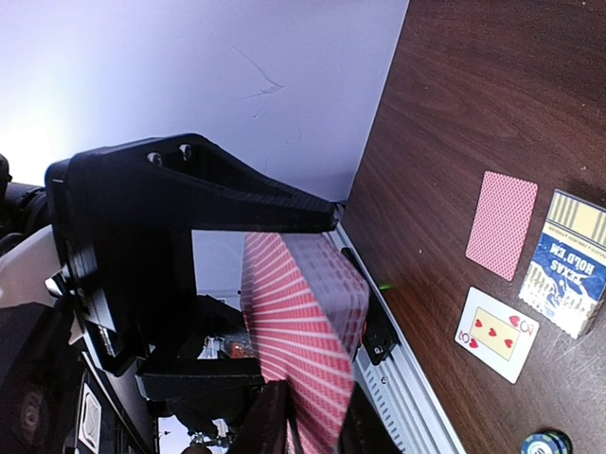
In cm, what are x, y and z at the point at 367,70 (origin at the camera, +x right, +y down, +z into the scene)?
(9.7, -24.9, 47.2)

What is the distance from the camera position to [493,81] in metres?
0.26

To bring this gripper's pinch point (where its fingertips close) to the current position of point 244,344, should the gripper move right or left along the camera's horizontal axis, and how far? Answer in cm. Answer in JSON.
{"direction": "left", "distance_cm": 3.2}

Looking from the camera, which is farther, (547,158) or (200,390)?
(547,158)

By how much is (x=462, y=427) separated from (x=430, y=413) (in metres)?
0.05

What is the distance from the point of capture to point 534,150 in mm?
220

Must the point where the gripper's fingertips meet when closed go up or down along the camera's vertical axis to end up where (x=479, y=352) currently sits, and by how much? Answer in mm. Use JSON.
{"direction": "down", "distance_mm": 70}

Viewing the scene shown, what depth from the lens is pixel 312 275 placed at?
79 millimetres

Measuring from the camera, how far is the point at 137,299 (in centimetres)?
12.1

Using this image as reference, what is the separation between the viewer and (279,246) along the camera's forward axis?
0.319 feet

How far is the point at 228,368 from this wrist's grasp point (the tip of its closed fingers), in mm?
46

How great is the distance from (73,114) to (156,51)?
177mm

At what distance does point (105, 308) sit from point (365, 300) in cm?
9.4

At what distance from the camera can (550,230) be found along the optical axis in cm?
19.0

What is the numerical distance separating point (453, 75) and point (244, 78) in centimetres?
30.0

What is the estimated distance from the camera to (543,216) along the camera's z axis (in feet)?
0.70

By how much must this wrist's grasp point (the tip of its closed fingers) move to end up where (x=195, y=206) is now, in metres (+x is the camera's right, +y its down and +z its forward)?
(-0.035, -0.060, 0.001)

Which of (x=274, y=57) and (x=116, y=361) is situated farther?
(x=274, y=57)

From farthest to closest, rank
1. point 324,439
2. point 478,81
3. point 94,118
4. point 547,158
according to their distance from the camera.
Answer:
1. point 94,118
2. point 478,81
3. point 547,158
4. point 324,439

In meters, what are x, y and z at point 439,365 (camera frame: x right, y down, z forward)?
(0.148, 0.158, 0.317)

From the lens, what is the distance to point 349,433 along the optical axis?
64mm

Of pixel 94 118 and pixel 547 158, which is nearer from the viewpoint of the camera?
pixel 547 158

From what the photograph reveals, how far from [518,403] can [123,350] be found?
304 millimetres

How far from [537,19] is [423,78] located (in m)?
0.17

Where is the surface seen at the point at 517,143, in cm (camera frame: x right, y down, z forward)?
(18.6, -7.2, 23.7)

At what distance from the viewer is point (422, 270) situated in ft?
1.19

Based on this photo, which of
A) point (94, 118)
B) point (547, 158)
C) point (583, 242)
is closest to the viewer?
point (583, 242)
